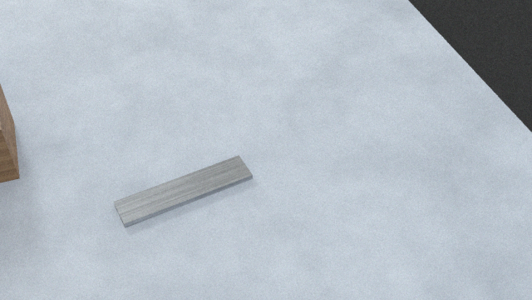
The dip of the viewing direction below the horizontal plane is 45 deg.
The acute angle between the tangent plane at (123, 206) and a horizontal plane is 0 deg.
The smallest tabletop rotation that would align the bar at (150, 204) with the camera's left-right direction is 28 deg.
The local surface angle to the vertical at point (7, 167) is 0 deg.
